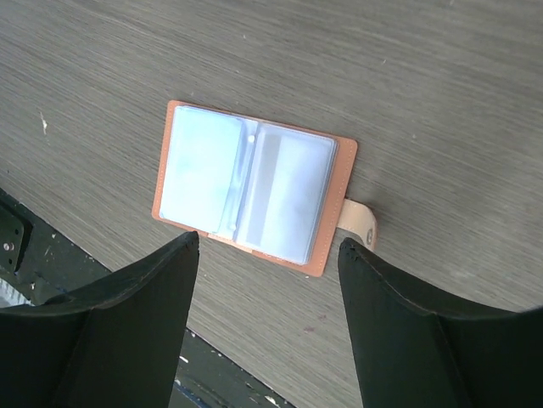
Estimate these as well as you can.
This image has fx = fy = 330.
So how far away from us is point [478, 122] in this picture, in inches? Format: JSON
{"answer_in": 8.0}
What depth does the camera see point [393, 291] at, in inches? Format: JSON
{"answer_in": 3.4}
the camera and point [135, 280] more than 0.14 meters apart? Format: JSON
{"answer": false}
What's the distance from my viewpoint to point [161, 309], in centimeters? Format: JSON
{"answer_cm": 10.2}
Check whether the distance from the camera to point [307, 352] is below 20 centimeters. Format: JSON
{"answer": false}
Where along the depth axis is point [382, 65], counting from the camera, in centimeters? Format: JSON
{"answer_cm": 21.9}
